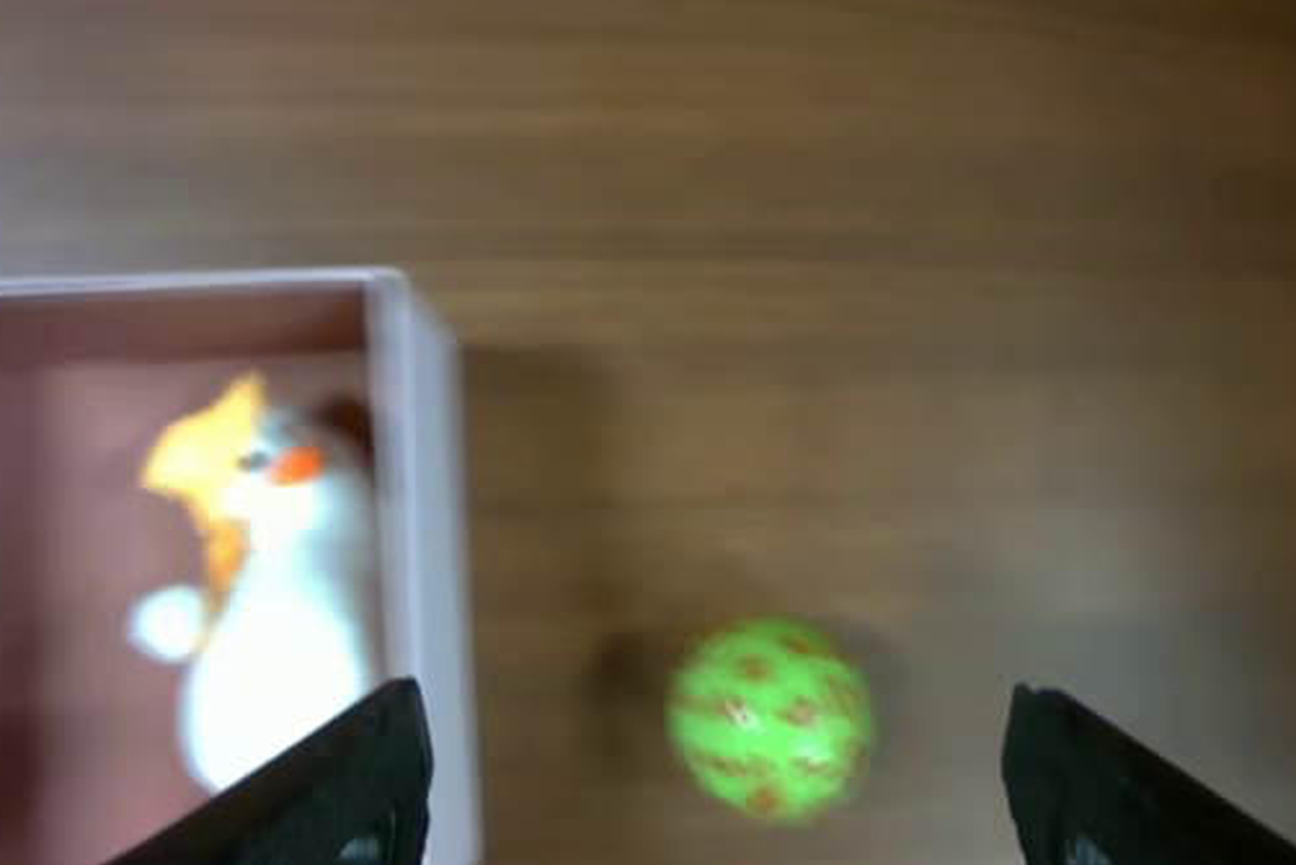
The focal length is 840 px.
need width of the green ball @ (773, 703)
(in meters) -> I'd estimate 0.066 meters.
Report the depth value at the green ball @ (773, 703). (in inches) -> 10.3 inches, roughly.
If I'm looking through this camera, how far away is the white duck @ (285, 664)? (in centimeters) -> I'd estimate 23.4 centimeters.
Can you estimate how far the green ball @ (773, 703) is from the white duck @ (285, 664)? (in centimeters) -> I'd say 14.3 centimeters.
